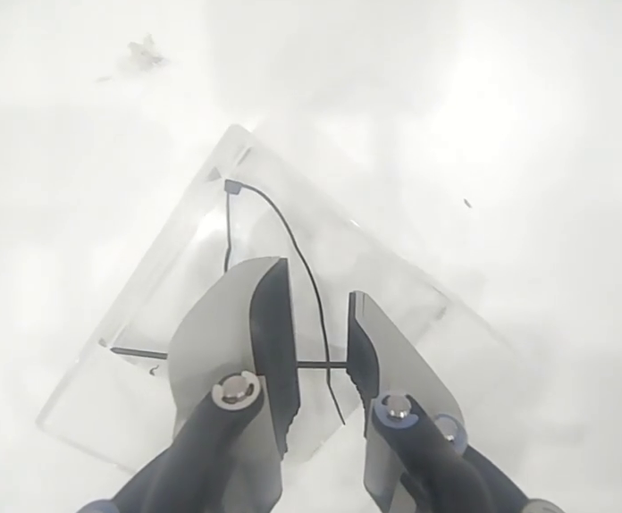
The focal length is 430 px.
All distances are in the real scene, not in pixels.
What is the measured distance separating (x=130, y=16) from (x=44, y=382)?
0.127m

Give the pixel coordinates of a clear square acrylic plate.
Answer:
(146, 315)

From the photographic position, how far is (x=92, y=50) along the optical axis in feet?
0.429

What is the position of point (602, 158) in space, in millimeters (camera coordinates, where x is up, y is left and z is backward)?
(34, -101, -145)

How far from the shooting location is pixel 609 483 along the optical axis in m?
0.180

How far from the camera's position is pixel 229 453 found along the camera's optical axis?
0.078 meters

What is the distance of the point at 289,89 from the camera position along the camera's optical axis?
136 mm

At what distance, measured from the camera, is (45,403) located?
15.7 centimetres

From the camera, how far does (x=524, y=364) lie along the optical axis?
0.163 meters

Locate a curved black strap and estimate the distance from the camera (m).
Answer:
[295, 239], 0.147 m

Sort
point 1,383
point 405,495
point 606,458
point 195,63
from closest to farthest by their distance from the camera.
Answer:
point 405,495
point 195,63
point 1,383
point 606,458

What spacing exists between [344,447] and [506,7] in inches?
6.47

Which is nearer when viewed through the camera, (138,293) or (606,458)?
(138,293)

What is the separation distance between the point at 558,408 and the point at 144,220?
0.583 feet

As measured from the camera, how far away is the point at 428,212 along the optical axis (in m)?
0.147

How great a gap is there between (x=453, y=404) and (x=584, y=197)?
100mm

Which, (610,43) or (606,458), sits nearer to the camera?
(610,43)

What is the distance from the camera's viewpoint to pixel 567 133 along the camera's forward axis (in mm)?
143

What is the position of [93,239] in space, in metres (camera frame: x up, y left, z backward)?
(0.006, 0.072, -0.144)
